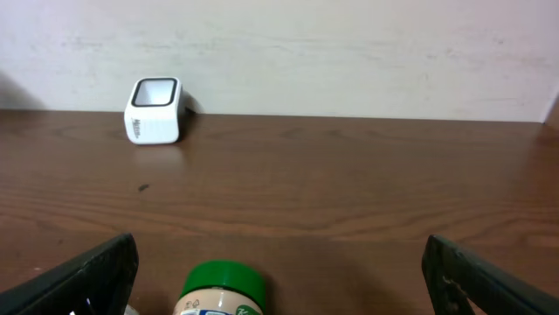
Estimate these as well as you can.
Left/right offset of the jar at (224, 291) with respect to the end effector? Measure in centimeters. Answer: Left by 3.6 centimeters
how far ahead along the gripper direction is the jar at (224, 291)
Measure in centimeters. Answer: 6.5 centimeters
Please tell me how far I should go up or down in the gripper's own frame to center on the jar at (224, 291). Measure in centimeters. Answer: Down by 9.3 centimeters
